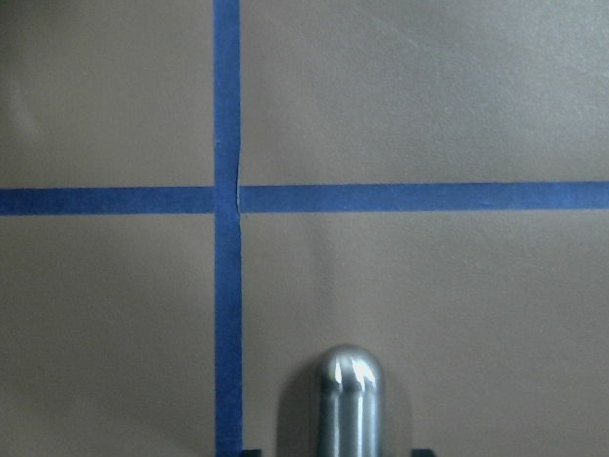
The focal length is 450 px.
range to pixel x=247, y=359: 0.161 m
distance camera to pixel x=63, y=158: 0.165 m
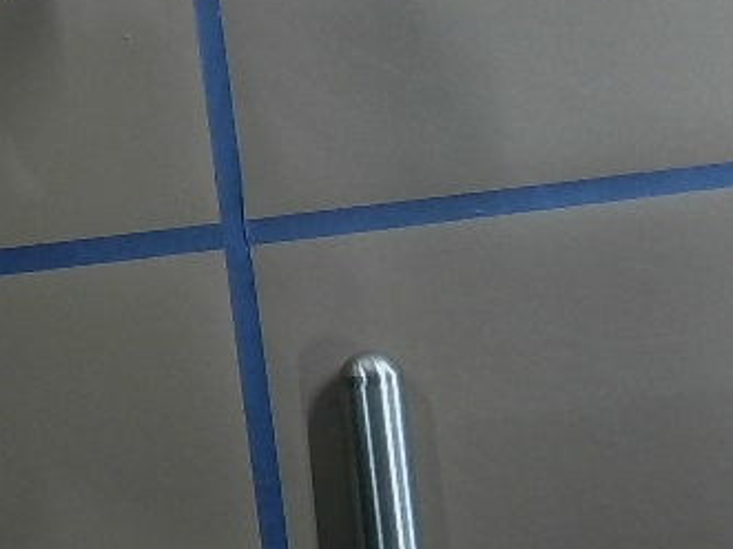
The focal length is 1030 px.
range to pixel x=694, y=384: 0.400 m
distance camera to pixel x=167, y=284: 0.376 m
